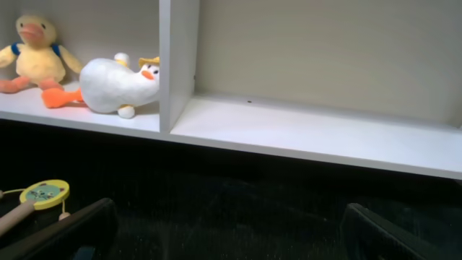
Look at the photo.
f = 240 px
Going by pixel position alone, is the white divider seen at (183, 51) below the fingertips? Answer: No.
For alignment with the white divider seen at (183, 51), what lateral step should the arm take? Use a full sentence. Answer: The sideways correction needed to align the end effector with the white divider seen at (183, 51) is 0.086 m to the left.
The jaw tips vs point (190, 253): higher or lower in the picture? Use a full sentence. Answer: The jaw tips are higher in the picture.
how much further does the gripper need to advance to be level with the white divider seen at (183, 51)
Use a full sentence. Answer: Counting only the direction the gripper points, the white divider seen at (183, 51) is ahead of the jaw tips by 0.274 m.
